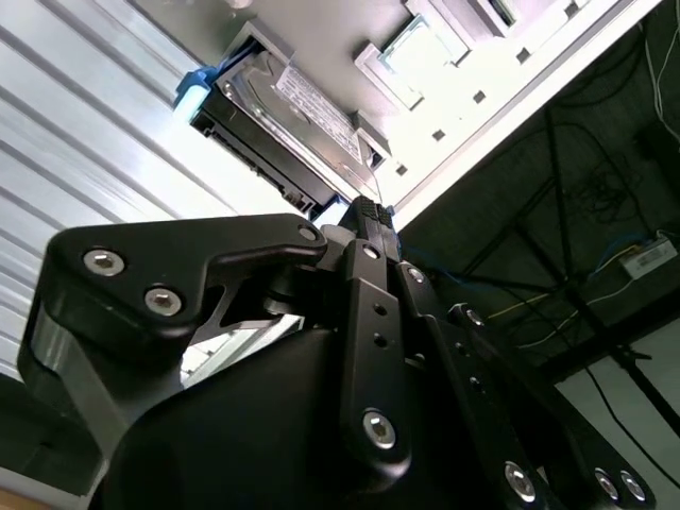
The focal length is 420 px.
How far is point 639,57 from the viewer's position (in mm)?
1074

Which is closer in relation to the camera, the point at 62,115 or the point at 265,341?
the point at 62,115

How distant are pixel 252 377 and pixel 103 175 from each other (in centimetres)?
33.6

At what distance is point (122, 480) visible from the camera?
1.97 inches

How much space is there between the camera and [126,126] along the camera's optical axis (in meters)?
0.323

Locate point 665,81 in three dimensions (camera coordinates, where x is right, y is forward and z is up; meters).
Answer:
(0.870, 1.106, 0.457)

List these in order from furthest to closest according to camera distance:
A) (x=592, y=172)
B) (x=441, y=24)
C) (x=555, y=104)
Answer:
(x=592, y=172) > (x=555, y=104) > (x=441, y=24)

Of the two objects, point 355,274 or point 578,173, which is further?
point 578,173

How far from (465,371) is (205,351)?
40.7 centimetres

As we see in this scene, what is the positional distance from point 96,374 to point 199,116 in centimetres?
12.7

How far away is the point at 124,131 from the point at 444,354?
0.323 m

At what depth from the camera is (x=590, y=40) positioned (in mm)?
296

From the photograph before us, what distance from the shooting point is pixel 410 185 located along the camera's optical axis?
13.96 inches

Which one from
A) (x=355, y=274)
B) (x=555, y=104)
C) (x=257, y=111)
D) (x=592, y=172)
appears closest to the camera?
(x=355, y=274)

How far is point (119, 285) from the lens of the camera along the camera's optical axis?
0.070 m

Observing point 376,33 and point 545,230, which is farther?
point 545,230

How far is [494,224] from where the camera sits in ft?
4.268

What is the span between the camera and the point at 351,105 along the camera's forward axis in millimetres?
309

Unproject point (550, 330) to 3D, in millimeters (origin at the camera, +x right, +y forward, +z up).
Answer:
(782, 1539, -288)

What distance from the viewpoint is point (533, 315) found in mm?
1495

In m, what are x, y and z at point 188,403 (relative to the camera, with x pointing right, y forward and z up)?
(-0.022, 0.063, -0.023)

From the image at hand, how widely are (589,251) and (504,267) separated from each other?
11.18 inches

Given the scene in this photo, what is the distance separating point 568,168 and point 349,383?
1.357 meters
